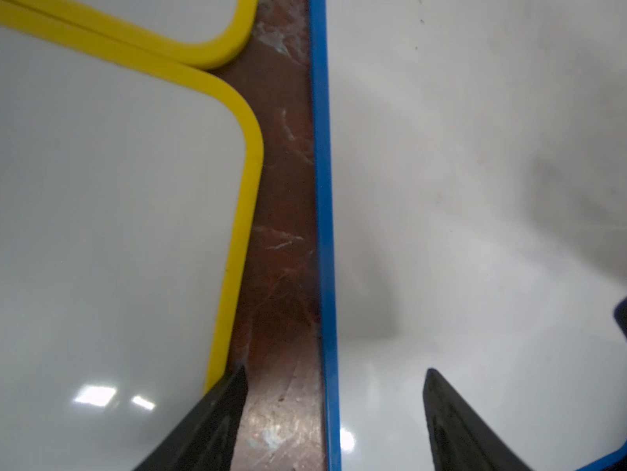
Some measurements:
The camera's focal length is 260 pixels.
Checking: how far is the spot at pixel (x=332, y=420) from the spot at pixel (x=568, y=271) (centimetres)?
14.5cm
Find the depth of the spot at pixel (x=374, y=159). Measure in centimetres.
10.4cm
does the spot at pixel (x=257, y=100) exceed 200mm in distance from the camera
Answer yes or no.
no
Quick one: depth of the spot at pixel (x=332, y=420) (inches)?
4.2in
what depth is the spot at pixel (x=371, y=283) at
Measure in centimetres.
10.8cm
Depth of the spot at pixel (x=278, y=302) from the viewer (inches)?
3.9in
